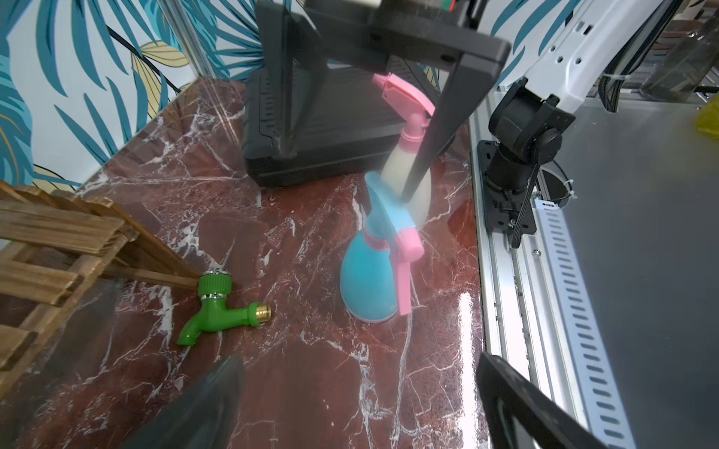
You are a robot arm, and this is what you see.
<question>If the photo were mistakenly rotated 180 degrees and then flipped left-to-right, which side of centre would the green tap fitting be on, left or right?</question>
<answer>left</answer>
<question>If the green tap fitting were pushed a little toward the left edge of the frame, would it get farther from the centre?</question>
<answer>yes</answer>
